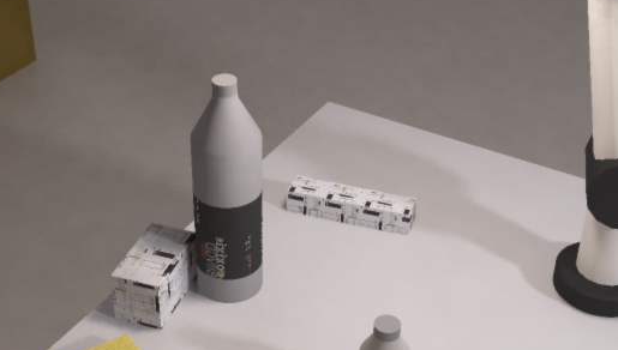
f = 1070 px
(1) Can you tell how far pixel [246, 230] is from the camera (m)? Round it.
Solution: 1.4 m
(2) Is the box at pixel [155, 276] more distant from the camera than 2 m? Answer yes or no.
Solution: no
(3) How far are pixel [611, 291] and the box at pixel [155, 276] from each other (m)? Round it.
Solution: 0.6 m
(4) Depth estimate for pixel [42, 325], please. I need it in m. Round it.
Solution: 2.3 m
(5) how far away is pixel [214, 236] from the camera in this shot
I need it in m. Round it.
Solution: 1.4 m
(6) Depth reading at pixel [247, 265] (m)? Round it.
Solution: 1.4 m
